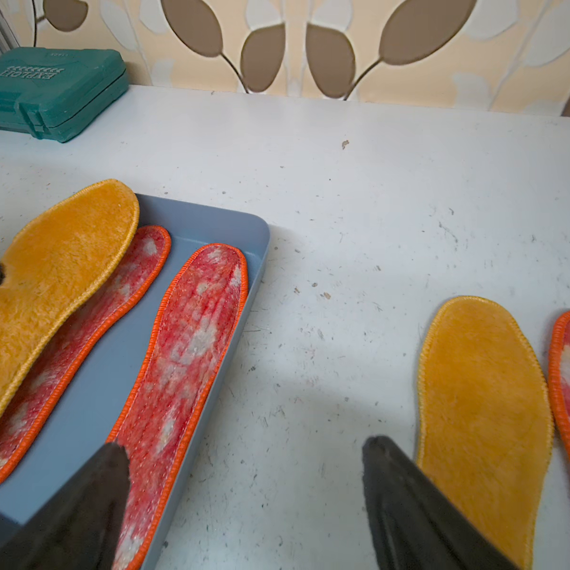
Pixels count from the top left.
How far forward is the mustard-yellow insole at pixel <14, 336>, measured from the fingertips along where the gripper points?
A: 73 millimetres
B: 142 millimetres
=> B: 142 millimetres
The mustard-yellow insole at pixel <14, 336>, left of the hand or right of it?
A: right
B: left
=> B: left
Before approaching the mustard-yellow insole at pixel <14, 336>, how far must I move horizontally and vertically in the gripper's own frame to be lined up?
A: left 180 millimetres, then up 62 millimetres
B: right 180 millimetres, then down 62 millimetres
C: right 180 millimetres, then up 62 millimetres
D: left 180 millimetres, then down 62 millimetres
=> D: left 180 millimetres, then down 62 millimetres
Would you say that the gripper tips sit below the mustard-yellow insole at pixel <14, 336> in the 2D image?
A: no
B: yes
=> B: yes
